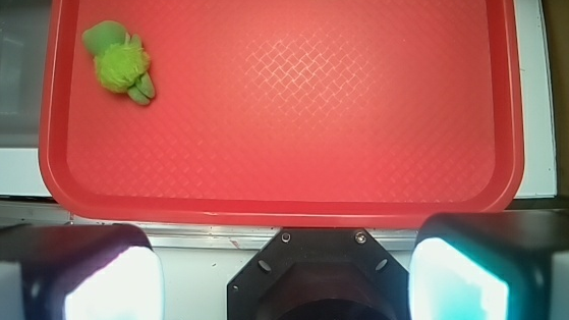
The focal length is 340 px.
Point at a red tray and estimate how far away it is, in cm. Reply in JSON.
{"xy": [273, 185], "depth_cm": 29.7}
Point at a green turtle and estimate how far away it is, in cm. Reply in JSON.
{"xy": [120, 62], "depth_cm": 28.5}
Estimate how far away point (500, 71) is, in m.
0.29
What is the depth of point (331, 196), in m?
0.29
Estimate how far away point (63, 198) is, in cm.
29.1
